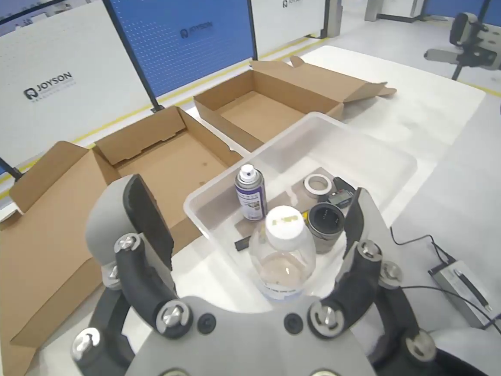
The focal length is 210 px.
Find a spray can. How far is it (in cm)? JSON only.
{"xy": [250, 193], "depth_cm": 30.1}
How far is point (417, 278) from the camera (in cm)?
89.4
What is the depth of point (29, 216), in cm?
40.3
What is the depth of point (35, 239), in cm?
35.9
